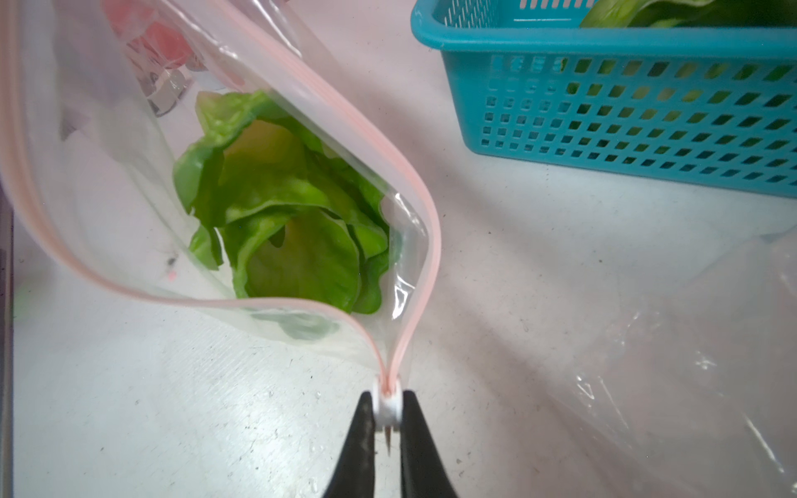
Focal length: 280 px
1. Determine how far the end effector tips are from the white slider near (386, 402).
The distance separating the white slider near (386, 402) from the fingertips is 10 millimeters.
